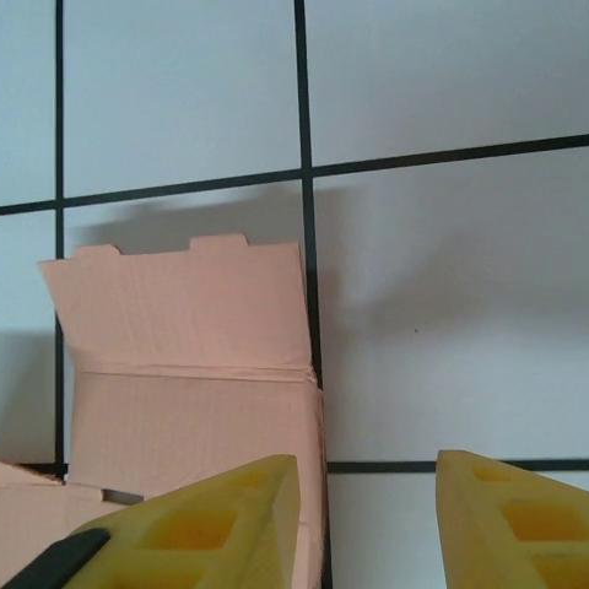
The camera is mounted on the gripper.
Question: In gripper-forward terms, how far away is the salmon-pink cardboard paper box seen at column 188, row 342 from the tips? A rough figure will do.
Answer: approx. 0.07 meters

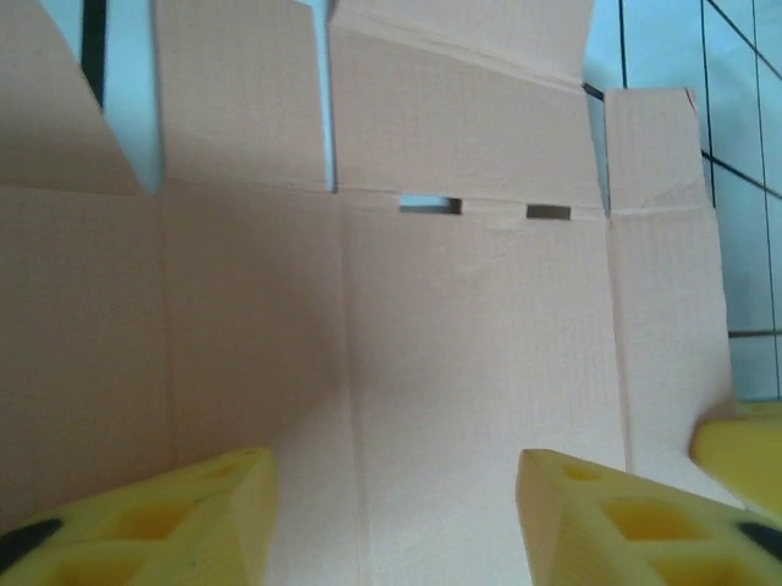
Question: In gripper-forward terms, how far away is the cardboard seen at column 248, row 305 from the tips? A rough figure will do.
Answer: approx. 0.02 meters

